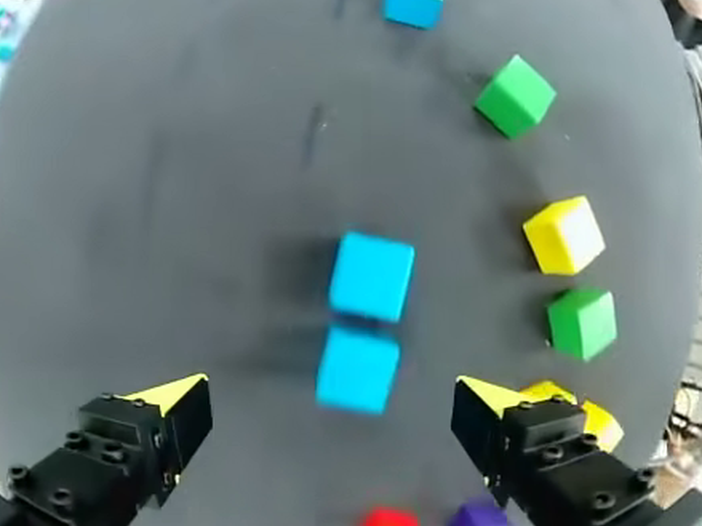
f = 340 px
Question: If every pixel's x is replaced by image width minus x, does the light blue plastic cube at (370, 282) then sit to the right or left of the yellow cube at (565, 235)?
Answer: Right

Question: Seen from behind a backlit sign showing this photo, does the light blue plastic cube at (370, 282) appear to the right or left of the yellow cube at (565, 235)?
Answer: Right

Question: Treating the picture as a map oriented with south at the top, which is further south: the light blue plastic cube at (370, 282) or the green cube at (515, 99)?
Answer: The green cube

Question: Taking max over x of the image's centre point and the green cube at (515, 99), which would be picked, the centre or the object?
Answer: The object

